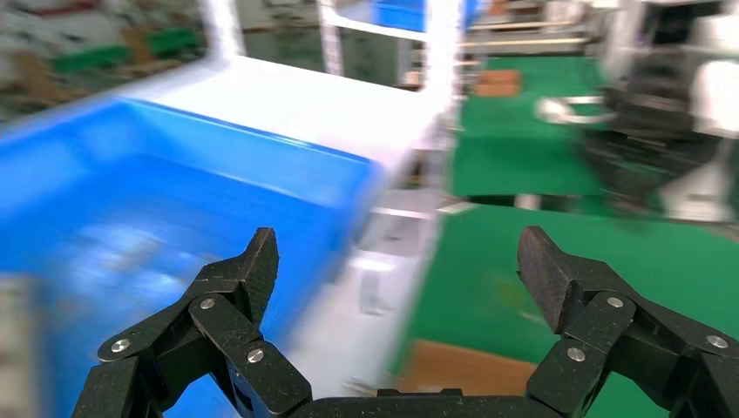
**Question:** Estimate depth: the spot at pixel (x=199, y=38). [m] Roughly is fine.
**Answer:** 3.8 m.

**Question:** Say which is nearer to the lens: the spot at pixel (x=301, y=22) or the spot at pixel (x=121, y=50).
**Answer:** The spot at pixel (x=121, y=50).

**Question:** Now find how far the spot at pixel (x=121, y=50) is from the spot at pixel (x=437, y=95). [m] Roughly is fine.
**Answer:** 3.9 m.

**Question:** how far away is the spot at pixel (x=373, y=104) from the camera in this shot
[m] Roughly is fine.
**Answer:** 0.7 m.

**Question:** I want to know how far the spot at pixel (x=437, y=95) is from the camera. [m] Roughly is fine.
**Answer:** 0.7 m.

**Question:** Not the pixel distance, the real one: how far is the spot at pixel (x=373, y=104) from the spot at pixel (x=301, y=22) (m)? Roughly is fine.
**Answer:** 4.0 m.

